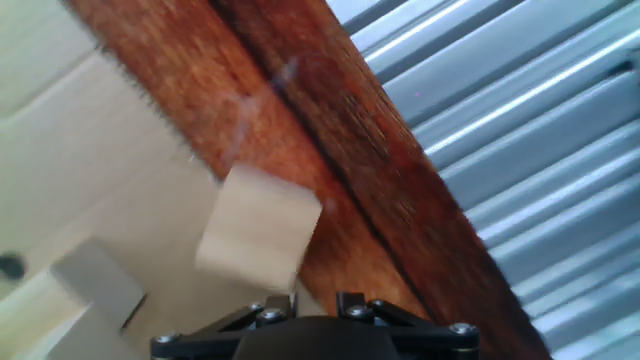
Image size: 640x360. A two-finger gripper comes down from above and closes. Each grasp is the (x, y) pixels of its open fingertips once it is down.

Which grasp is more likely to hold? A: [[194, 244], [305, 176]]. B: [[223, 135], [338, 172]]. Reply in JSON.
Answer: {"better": "A", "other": "slips"}

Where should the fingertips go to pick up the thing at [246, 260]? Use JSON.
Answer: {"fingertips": [[198, 198], [316, 240]]}

